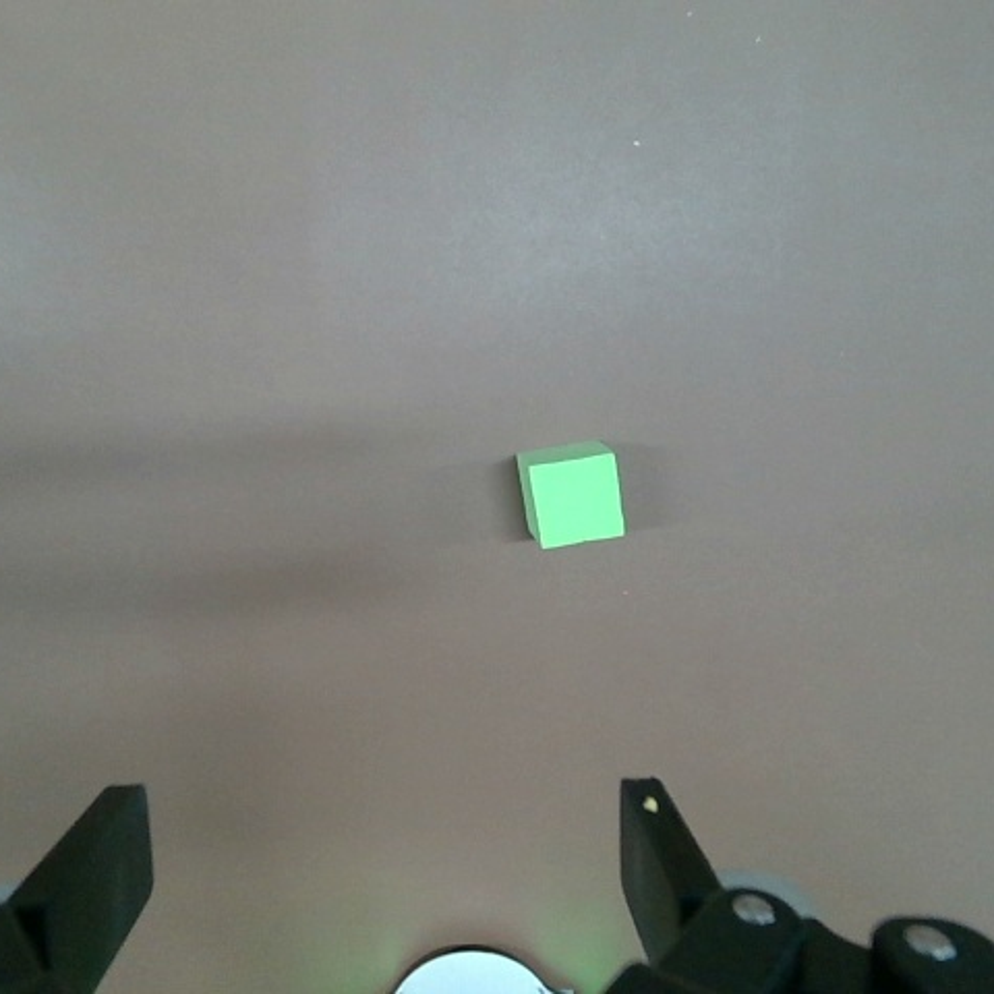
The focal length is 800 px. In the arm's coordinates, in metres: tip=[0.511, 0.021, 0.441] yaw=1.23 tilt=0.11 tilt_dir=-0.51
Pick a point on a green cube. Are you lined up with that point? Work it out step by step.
Green cube: pixel (570, 481)
Spot straight below the gripper: (429, 448)
Offset right in the picture ~ 0.096 m
Offset up in the picture ~ -0.015 m
Picture right, in the arm's axes = (cos(yaw), sin(yaw)) = (cos(1.23), sin(1.23)) = (0.334, 0.942)
Picture up, in the arm's axes = (-sin(yaw), cos(yaw)) = (-0.942, 0.334)
Move = offset right * picture right + offset up * picture up = 0.096 * (0.334, 0.942) + (-0.015) * (-0.942, 0.334) = (0.046, 0.085) m
Goal = tip + move = (0.511, 0.021) + (0.046, 0.085) = (0.557, 0.106) m
Distance to move = sqrt(0.046**2 + 0.085**2) = 0.097 m
Lined up (within 0.02 m)? 0.097 >= 0.02, so no
